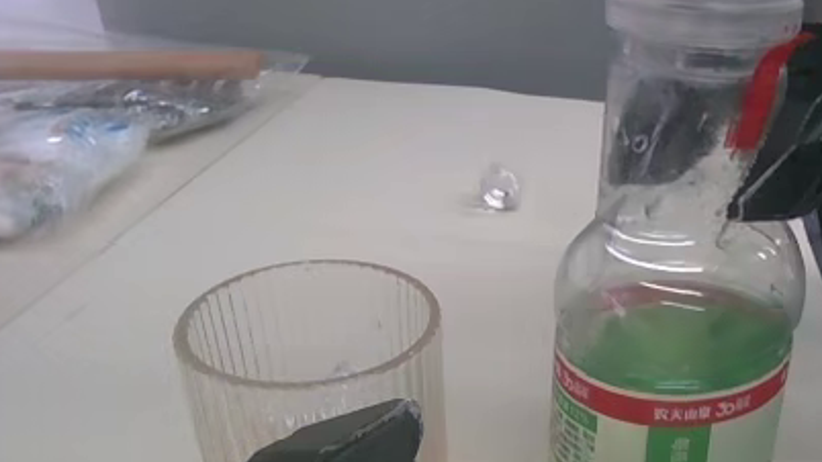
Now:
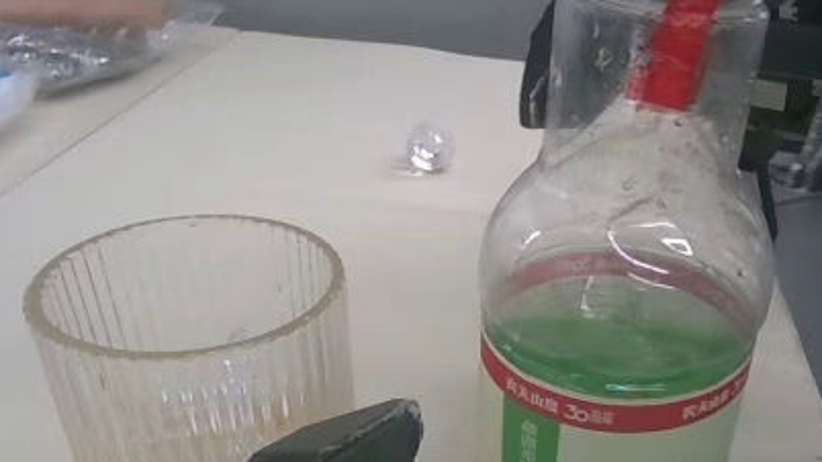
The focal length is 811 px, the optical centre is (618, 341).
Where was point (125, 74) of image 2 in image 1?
[222, 122]
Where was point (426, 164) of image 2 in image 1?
[498, 202]
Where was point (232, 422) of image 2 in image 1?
hidden
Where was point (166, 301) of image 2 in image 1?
[283, 337]
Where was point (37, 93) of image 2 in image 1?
[148, 142]
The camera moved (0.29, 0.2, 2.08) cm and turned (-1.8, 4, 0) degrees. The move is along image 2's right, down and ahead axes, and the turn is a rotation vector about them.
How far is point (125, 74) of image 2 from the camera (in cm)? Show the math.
In image 1: (222, 122)
Lens distortion: too large to triangulate
Depth ≈ 53.5 cm
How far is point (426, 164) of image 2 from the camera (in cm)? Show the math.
In image 1: (498, 202)
Lens distortion: small
Corrected for the turn = (498, 202) rotated by (1.8, -4, 0) degrees = (439, 174)
Parallax in x = 439 - 426 = 13 px
Pixels from centre = 439 - 618 = -179 px
Depth = (focal length × move right - pixels from centre × move ahead) / parallax = (811 × 0.29 - (-179) × 2.08) / 13 = (235.19 - (-372.32)) / 13 = 607.51 / 13 = 46.7 cm
